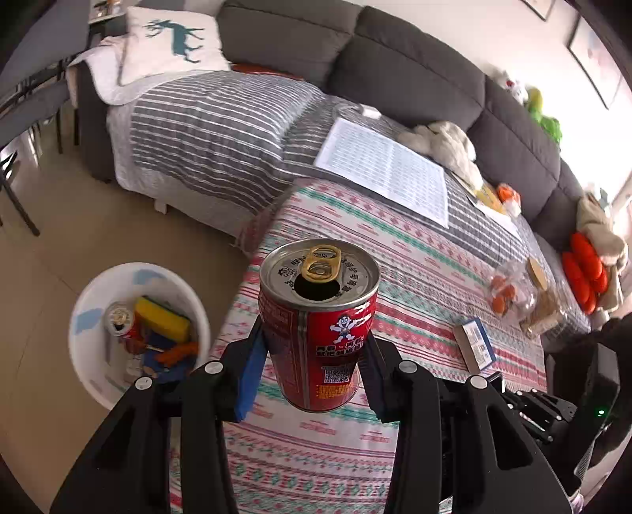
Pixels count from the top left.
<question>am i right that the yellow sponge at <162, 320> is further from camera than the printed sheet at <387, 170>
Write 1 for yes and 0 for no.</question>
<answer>0</answer>
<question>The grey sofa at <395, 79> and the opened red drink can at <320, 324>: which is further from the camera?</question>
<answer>The grey sofa.</answer>
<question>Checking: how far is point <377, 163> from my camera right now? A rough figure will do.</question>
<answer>18 inches.</answer>
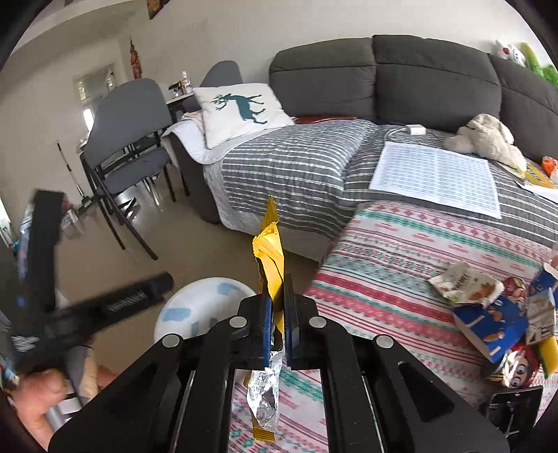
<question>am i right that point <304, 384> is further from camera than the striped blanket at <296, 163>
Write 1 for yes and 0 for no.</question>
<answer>0</answer>
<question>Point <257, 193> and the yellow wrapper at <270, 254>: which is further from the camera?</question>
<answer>Point <257, 193>.</answer>
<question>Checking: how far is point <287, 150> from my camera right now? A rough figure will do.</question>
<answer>23 inches.</answer>
